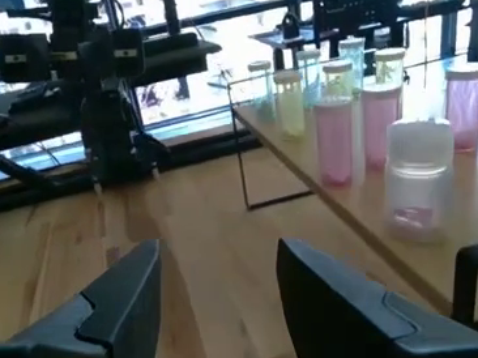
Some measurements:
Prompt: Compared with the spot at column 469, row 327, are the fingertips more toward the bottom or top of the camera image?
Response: top

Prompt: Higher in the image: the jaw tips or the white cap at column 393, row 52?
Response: the white cap at column 393, row 52

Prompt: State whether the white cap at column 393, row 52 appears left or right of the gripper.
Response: right

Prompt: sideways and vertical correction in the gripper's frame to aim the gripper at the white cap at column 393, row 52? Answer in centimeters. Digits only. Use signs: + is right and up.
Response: [17.8, 3.1]

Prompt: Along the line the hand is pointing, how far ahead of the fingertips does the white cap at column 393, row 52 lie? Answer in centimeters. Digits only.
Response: 30.7

